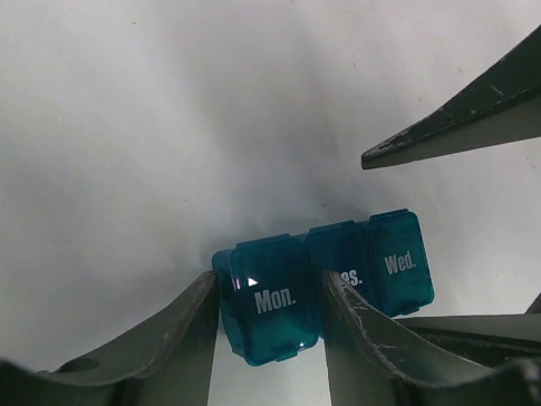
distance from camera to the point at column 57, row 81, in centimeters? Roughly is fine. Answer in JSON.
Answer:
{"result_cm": 14}
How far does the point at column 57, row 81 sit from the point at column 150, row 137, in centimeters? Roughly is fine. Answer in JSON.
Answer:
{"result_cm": 3}
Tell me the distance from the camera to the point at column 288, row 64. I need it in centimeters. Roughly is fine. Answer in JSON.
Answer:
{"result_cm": 19}
